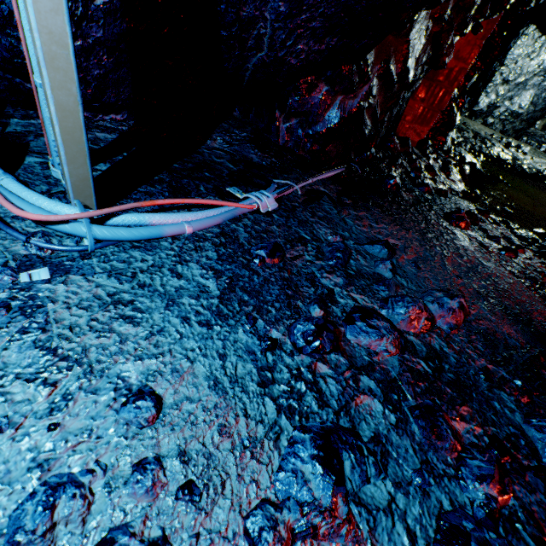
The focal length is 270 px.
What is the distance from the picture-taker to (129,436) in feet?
2.93

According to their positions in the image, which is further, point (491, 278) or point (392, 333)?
point (491, 278)

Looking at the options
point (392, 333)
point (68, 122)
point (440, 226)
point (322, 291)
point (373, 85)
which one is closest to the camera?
point (68, 122)

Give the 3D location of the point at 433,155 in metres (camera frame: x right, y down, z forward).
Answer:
(2.83, -2.07, 4.81)

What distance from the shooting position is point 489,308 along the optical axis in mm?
2053

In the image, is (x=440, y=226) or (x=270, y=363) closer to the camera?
(x=270, y=363)

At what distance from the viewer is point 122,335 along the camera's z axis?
1115mm

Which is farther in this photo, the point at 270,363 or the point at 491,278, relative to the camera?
the point at 491,278

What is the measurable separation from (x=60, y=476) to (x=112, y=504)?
17 cm

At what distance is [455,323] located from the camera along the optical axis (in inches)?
69.0

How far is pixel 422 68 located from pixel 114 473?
15.1ft

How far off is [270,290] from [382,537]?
107 cm

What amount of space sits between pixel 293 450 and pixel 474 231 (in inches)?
132

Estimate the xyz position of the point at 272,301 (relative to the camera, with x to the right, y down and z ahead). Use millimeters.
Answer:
(-2, 155, 1482)

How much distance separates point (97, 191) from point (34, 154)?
555mm

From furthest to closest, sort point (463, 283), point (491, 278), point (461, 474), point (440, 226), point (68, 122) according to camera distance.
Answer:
point (440, 226) > point (491, 278) > point (463, 283) > point (68, 122) > point (461, 474)

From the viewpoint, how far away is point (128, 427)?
91 centimetres

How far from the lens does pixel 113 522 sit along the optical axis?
0.75 m

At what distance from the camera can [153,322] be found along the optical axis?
3.91 feet

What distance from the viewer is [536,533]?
1005 millimetres

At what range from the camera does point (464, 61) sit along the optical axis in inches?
157

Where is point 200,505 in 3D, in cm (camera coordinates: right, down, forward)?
(-22, 70, 82)

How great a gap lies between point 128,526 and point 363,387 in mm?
982
